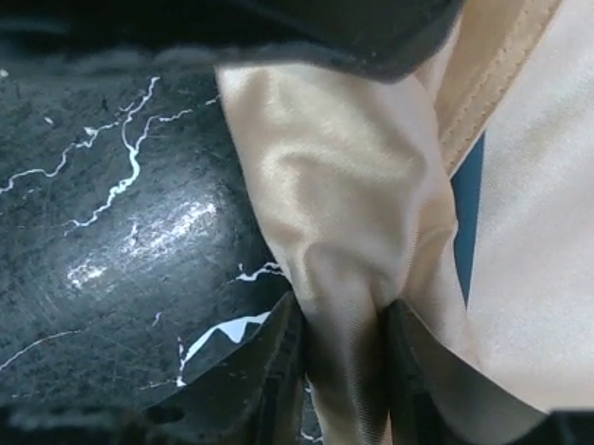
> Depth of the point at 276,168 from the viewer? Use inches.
Roughly 5 in
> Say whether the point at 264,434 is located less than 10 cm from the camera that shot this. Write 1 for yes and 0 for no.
1
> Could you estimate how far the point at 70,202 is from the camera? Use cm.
Roughly 15 cm
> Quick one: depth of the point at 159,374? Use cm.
Roughly 16 cm
